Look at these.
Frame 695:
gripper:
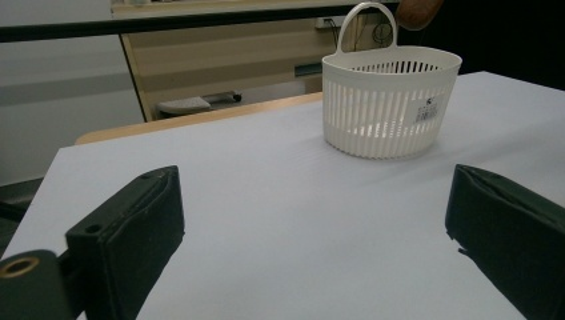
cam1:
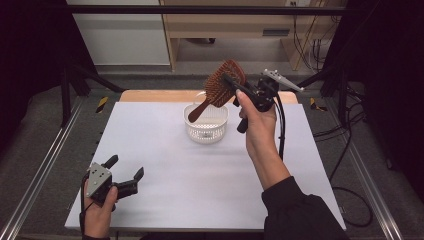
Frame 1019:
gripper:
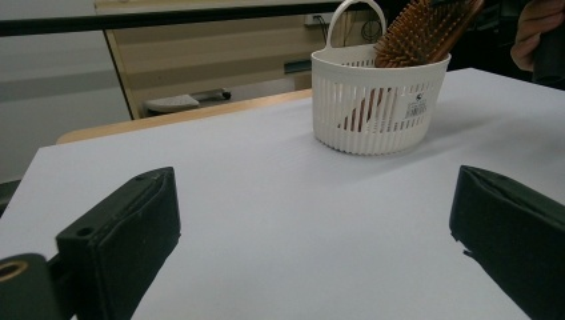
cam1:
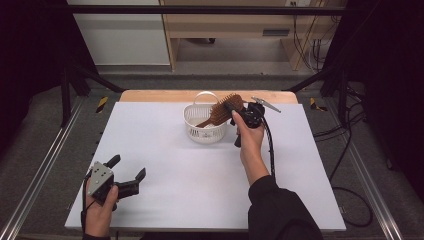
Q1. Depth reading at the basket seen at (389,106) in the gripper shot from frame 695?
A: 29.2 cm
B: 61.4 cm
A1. A

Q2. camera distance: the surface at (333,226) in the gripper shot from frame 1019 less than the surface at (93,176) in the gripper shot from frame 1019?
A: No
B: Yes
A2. B

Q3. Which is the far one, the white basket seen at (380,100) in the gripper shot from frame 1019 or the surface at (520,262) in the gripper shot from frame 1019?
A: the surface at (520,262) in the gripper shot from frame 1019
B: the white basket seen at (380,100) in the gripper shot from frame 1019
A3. B

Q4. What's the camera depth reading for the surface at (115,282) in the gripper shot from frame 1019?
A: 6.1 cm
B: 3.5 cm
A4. A

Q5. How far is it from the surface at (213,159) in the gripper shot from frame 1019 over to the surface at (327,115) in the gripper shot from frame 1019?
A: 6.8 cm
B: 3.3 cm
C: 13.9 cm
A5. C

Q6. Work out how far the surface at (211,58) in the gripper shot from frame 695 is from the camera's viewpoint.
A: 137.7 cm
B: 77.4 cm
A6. A

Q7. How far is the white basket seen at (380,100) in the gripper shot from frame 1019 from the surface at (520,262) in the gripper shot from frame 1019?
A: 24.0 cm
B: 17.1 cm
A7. A

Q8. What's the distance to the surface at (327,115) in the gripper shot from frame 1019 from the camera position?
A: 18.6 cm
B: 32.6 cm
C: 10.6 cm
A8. B

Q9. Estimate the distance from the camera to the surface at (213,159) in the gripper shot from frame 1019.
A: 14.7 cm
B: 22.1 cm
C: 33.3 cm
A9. C

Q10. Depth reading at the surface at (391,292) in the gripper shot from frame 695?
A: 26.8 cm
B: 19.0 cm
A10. B

